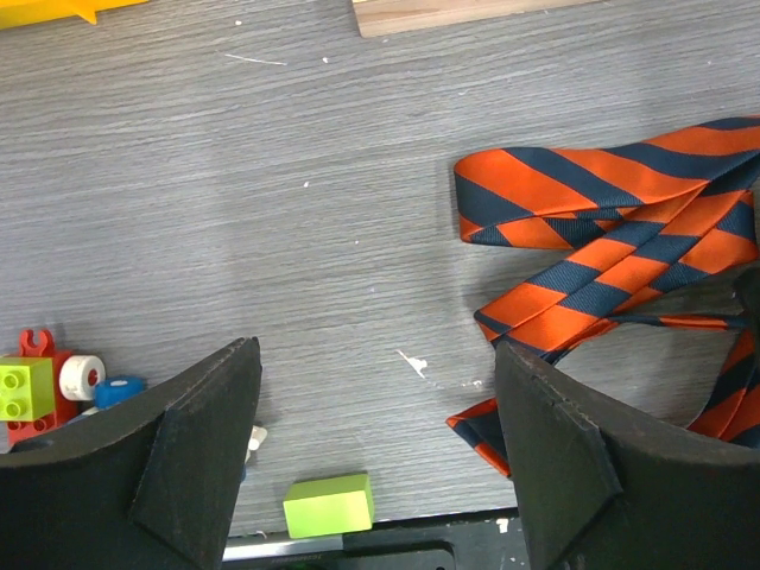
Query: Camera-to-green block range in centimetres?
Result: Somewhere near 30.3 centimetres.
Query: Tell me the actual length of the green block. Measure in centimetres.
Result: Estimated 5.4 centimetres.
